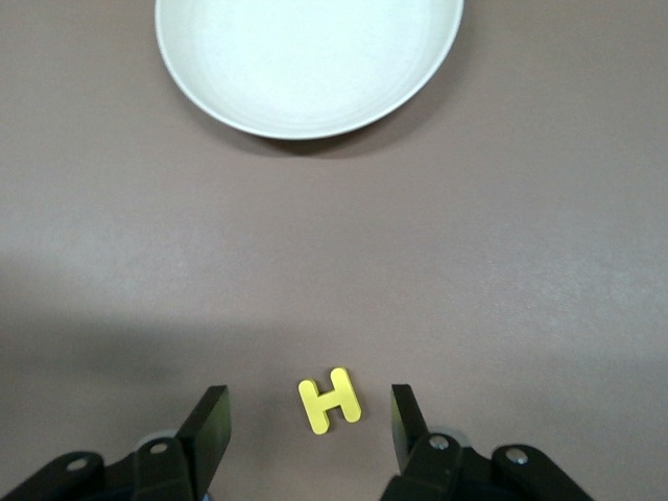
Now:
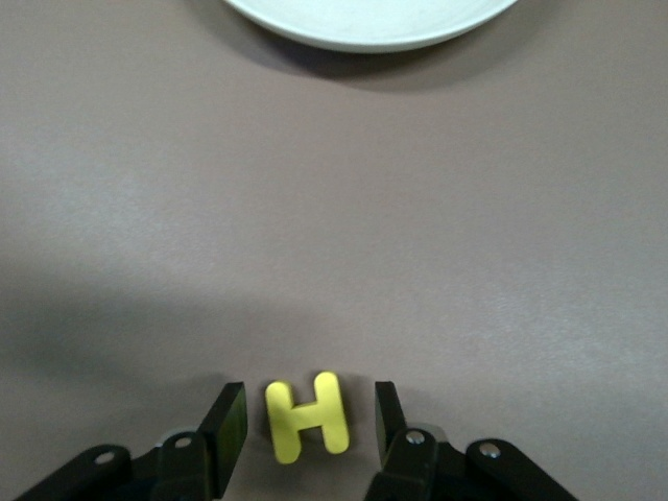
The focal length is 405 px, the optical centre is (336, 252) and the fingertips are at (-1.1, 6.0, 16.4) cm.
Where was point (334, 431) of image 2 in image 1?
[349, 408]
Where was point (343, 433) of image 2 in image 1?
[356, 408]
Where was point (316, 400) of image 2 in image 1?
[333, 388]
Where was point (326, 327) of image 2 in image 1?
[330, 336]
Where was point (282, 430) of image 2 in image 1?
[313, 412]
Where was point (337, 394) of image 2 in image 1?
[348, 382]
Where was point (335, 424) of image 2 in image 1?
[349, 403]
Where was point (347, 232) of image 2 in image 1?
[335, 265]
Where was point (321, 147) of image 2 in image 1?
[305, 206]
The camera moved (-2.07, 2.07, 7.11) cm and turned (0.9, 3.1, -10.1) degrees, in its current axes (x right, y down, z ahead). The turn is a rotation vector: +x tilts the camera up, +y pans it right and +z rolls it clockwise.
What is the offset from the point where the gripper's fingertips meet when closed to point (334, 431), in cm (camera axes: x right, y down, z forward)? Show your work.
In image 1: (349, 408)
Lens distortion: small
With the camera's turn undone = (349, 408) rotated by (-0.9, -3.1, 10.1) degrees = (299, 413)
Shift in x = 299 - 334 = -35 px
Pixels from centre = 299 - 336 = -37 px
Depth = (focal length * move right - pixels from centre * move ahead) / shift = (405 * (-2.07) - (-37) * 7.11) / (-35) = (-838.35 - (-263.07)) / (-35) = -575.28 / (-35) = 16.4 cm
Right of the camera = (x - centre x) * depth / focal length = (334 - 336) * 16.4 / 405 = -0.1 cm
Down from the camera = (y - centre y) * depth / focal length = (431 - 252) * 16.4 / 405 = 7.2 cm
From the fingertips = (right, down, depth) - fingertips = (-0.1, 7.2, 16.4) - (-1.1, 6.0, 16.4) = (1.0, 1.2, 0.0) cm
If I closed now, would that point be between the fingertips? maybe
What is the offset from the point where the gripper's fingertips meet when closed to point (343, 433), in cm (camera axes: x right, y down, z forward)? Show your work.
In image 1: (356, 408)
Lens distortion: small
With the camera's turn undone = (356, 408) rotated by (-0.9, -3.1, 10.1) degrees = (306, 415)
Shift in x = 306 - 343 = -37 px
Pixels from centre = 306 - 336 = -30 px
Depth = (focal length * move right - pixels from centre * move ahead) / shift = (405 * (-2.07) - (-30) * 7.11) / (-37) = (-838.35 - (-213.3)) / (-37) = -625.05 / (-37) = 16.9 cm
Right of the camera = (x - centre x) * depth / focal length = (343 - 336) * 16.9 / 405 = 0.3 cm
Down from the camera = (y - centre y) * depth / focal length = (433 - 252) * 16.9 / 405 = 7.6 cm
From the fingertips = (right, down, depth) - fingertips = (0.3, 7.6, 16.9) - (-1.1, 6.0, 16.4) = (1.4, 1.6, 0.5) cm
If I closed now, would that point be between the fingertips? maybe
